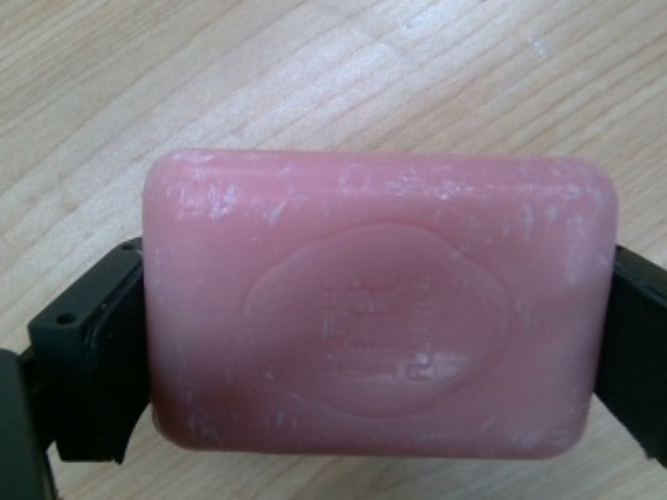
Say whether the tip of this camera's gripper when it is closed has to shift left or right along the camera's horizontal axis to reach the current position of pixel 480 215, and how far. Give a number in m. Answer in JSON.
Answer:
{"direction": "right", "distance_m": 0.017}

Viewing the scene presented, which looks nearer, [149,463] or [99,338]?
[99,338]

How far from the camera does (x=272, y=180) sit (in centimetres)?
7.0

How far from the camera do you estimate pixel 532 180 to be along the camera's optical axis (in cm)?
7.0

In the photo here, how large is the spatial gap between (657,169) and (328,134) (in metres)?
0.09

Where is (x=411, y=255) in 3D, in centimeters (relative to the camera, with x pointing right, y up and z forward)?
(1.2, -0.1, 7.0)

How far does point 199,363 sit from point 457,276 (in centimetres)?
4.4

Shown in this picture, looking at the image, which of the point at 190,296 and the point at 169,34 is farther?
the point at 169,34

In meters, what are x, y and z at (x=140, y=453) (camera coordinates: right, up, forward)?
(-0.052, -0.055, 0.120)

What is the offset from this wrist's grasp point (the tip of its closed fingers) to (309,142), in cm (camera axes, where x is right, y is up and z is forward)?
(-1.1, 3.5, 0.2)

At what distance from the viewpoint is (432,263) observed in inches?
2.78

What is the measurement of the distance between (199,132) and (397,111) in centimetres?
5.1

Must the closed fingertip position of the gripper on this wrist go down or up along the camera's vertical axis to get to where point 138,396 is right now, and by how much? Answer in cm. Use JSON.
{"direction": "down", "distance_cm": 1.8}

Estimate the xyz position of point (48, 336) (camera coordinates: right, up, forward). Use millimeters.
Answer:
(-40, -12, 62)

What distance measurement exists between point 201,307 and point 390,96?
74 millimetres

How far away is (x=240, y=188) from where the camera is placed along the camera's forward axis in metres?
0.07

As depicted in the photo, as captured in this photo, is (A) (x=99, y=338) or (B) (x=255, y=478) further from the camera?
(B) (x=255, y=478)

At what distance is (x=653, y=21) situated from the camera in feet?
0.38

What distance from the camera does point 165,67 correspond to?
112mm

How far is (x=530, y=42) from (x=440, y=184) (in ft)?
0.23

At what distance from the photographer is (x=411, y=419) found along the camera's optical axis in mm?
76

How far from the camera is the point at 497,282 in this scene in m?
0.07

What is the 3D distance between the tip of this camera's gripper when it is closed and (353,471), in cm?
5.3

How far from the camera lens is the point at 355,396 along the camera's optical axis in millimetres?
75

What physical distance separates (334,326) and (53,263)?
8.6 cm
